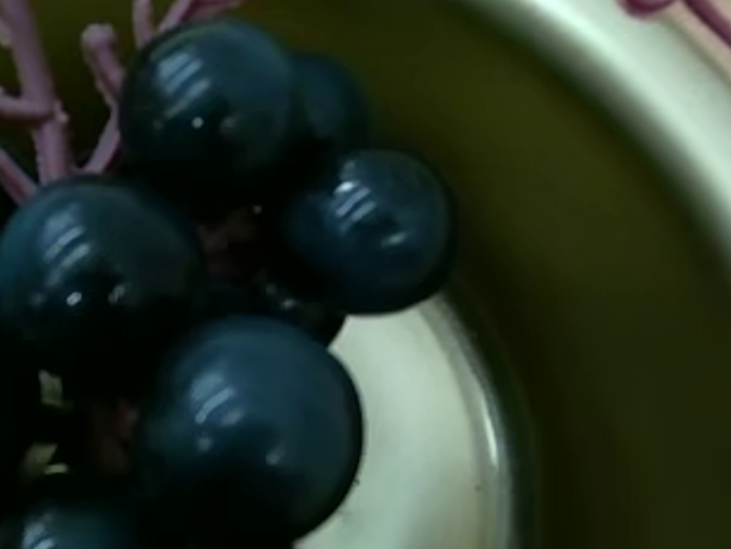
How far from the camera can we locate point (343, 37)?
0.396ft

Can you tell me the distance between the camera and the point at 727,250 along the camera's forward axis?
0.351 ft

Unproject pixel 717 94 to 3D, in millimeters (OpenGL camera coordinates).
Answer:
(37, 19, -105)

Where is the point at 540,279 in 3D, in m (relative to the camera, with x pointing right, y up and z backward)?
(0.025, -0.001, -0.143)

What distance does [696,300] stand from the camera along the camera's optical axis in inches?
4.51

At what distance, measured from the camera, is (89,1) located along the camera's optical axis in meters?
0.108

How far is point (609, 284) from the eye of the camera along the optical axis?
0.129 m

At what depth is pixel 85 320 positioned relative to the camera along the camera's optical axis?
0.083 m

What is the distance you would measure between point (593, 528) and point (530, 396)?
0.92 inches

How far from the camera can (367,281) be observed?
0.317 feet

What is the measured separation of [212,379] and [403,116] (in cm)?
6.1

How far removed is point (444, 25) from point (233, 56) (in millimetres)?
33

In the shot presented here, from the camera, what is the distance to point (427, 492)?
163 mm

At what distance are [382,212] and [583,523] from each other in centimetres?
7.5

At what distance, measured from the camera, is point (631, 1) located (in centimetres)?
10.5

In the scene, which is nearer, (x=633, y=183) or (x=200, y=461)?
(x=200, y=461)

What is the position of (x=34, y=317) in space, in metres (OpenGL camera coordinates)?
(-0.031, -0.004, -0.083)
